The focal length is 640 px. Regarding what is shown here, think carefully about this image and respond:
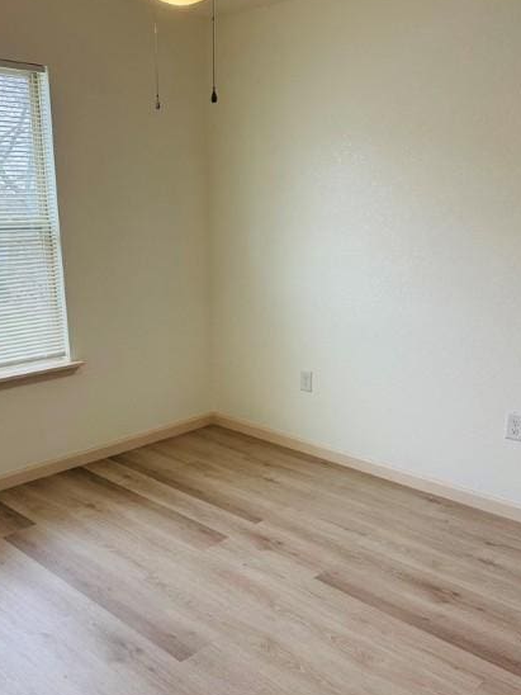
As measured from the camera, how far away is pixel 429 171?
305 centimetres

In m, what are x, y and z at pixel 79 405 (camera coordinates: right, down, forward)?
(-1.01, 0.32, 3.52)

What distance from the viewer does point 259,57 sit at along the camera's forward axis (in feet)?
11.8

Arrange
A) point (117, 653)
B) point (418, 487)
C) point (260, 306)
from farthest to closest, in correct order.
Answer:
point (260, 306), point (418, 487), point (117, 653)

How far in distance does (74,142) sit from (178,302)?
111 centimetres

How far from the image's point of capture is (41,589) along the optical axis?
7.84 feet

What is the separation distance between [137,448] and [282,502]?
1120 millimetres

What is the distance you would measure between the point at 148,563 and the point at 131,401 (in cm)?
139

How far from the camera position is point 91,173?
3377 mm

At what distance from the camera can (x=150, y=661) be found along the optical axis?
1998 mm

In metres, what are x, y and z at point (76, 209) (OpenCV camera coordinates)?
(-0.96, -0.71, 3.34)

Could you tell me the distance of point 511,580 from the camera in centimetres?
250

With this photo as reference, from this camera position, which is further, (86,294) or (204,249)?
(204,249)

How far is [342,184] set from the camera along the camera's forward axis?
337 cm

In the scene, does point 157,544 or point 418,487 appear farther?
point 418,487

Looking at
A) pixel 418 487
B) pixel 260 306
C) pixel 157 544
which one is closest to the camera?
pixel 157 544

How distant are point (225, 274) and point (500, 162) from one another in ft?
5.78

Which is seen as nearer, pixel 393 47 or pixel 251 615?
pixel 251 615

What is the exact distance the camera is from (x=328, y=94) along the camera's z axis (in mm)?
3343

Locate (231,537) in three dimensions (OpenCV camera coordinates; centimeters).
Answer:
(-13, 84, 280)

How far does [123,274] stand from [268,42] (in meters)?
1.46

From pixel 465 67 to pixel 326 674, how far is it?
248cm

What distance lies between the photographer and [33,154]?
3163 mm
